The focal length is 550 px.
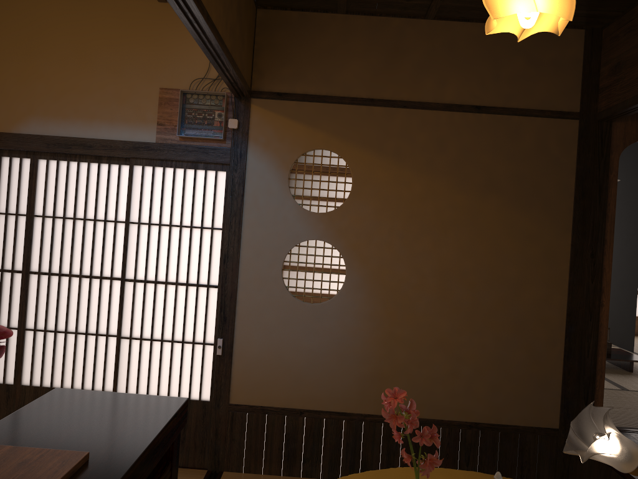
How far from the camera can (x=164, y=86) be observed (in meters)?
3.64

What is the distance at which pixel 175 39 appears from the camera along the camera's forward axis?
3.64 metres

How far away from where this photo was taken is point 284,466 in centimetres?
359

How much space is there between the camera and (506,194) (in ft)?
11.8

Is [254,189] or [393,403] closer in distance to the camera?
[393,403]

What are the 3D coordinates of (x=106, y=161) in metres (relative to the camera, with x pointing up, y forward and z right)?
(0.41, 3.69, -1.42)

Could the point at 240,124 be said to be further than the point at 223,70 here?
Yes

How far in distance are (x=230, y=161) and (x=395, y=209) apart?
112 cm

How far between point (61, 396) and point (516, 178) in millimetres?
2887

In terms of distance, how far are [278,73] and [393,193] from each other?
1.08 meters

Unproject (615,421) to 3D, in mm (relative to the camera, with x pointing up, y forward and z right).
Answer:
(-1360, 3801, 2039)

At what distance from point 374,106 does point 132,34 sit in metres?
1.67

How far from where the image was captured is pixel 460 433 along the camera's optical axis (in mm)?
3572

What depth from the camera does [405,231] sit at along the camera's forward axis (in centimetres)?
360

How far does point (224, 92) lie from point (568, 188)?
2313 mm

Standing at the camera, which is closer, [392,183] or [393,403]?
[393,403]

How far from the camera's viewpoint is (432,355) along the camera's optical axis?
11.8ft

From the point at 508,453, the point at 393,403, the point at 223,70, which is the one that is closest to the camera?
the point at 393,403

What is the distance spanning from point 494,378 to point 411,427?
2165 millimetres

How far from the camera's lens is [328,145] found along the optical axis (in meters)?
3.61

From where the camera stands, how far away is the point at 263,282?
11.8 feet

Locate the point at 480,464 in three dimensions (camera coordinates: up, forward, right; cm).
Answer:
(-155, 357, 104)

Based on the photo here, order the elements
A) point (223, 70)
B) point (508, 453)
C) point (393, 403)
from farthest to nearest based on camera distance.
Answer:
point (508, 453) → point (223, 70) → point (393, 403)
